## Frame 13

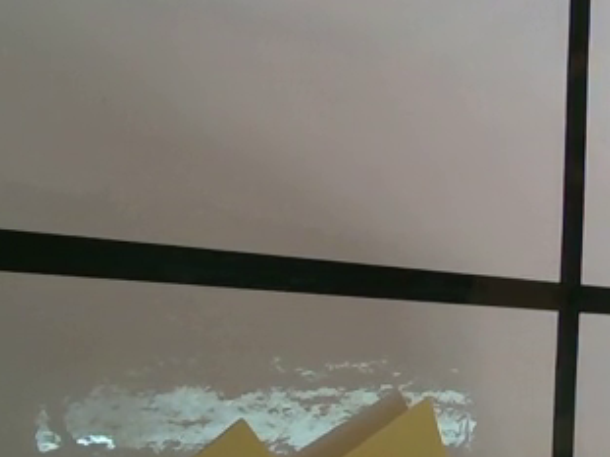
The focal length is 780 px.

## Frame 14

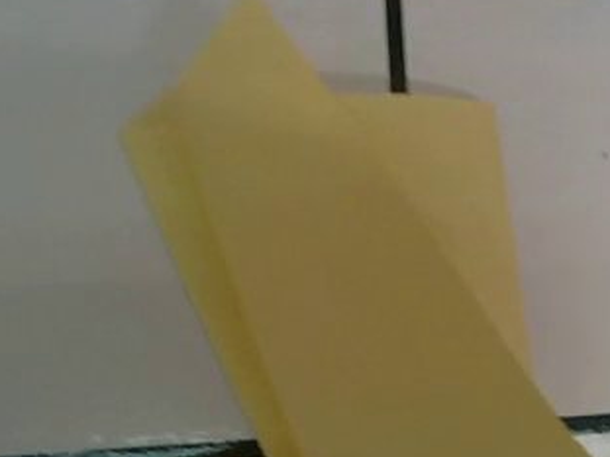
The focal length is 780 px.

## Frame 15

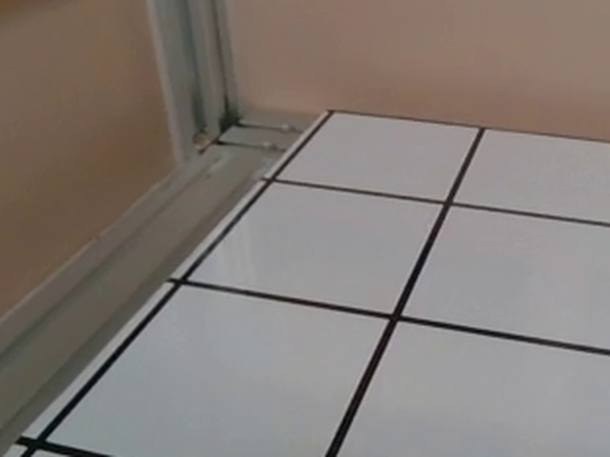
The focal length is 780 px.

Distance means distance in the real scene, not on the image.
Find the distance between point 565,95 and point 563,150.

4.2cm.

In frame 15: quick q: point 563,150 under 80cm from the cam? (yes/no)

Yes.

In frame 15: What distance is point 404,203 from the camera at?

40.7cm.

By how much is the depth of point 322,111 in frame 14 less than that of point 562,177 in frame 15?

25.6cm.

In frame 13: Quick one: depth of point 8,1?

8.1cm.

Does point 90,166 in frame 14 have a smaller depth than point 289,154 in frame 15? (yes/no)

Yes.

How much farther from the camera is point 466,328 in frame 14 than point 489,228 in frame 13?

5.3cm.

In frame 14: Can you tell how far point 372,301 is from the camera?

15.5cm.

